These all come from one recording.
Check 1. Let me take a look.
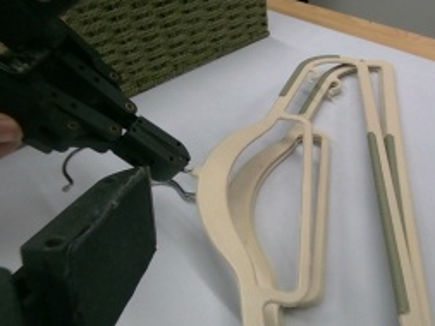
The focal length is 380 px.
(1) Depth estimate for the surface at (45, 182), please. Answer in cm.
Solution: ~33.1 centimeters
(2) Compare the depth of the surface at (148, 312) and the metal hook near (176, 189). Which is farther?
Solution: the metal hook near (176, 189)
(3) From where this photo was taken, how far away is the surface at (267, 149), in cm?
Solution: ~30.8 centimeters
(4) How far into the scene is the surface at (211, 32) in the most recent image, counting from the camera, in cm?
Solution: ~43.1 centimeters
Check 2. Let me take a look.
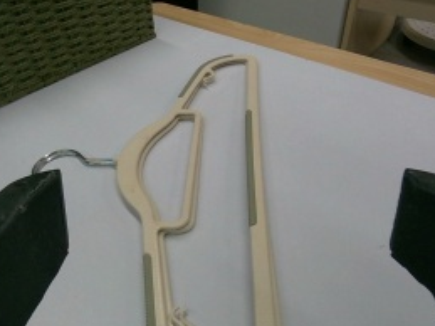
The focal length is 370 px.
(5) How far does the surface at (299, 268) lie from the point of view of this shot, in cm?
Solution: ~25.0 centimeters
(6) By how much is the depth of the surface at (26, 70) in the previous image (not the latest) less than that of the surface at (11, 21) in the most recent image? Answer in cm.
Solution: 18.9 centimeters
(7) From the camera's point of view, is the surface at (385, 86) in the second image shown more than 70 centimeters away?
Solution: no
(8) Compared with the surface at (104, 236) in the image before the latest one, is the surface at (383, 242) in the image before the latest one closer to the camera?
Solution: no
